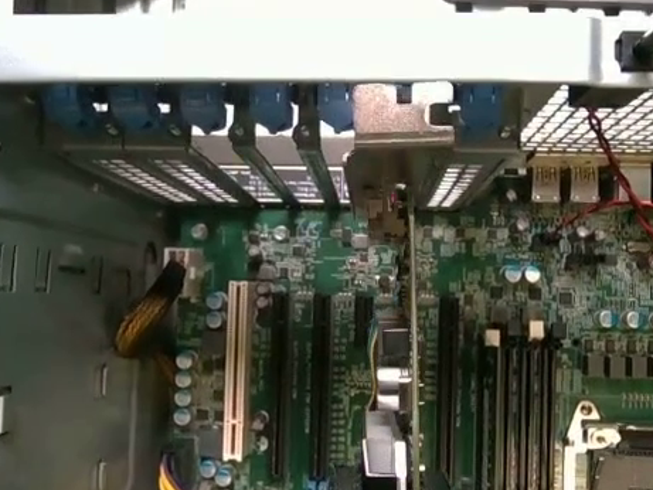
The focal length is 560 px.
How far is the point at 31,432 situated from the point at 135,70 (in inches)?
4.73

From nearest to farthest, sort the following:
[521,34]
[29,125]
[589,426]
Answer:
[521,34], [29,125], [589,426]

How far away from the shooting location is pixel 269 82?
136 mm

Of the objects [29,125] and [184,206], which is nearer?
[29,125]

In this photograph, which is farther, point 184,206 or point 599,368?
point 184,206

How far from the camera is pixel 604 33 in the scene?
12.9cm

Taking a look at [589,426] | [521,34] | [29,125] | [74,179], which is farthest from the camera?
[589,426]

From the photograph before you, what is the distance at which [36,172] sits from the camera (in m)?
0.18

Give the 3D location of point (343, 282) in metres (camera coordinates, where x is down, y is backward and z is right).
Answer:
(0.019, -0.278, 0.009)

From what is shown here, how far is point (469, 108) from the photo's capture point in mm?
159

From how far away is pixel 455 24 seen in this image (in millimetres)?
130

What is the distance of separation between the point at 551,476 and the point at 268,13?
0.24 meters

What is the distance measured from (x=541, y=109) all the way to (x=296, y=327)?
15.2cm

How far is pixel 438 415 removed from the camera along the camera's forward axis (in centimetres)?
26.5

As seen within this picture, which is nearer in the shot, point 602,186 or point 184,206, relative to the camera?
point 602,186

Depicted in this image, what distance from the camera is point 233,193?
253 millimetres

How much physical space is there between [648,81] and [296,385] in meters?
0.20

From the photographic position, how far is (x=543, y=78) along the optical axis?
12.8 cm

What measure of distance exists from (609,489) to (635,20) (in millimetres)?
220

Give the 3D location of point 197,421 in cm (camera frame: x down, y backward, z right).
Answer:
(8.8, -27.6, -6.4)

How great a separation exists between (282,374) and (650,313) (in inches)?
7.14

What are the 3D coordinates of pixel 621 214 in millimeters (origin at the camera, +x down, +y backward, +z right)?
(-15, -268, 145)

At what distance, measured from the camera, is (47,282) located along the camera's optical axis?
187 mm
